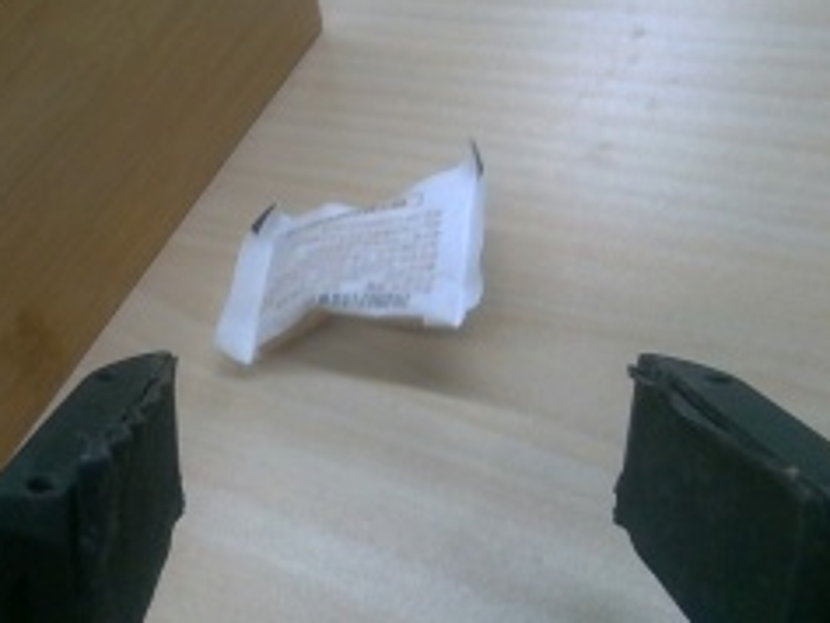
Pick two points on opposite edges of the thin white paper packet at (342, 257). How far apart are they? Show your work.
True size ≈ 5.8 cm
Edges: (235, 276), (480, 235)
Size in the image = √((480 - 235)² + (276 - 235)²) = 248 px
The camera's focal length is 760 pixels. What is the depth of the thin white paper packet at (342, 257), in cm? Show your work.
Depth = focal length · true size / size in the image = 760 · 5.8 / 248 = 17.8 cm
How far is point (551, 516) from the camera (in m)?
0.144
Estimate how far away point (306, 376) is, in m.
0.172
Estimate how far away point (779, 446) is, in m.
0.073
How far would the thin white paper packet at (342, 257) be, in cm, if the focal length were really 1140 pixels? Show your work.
Depth = focal length · true size / size in the image = 1140 · 5.8 / 248 = 26.7 cm
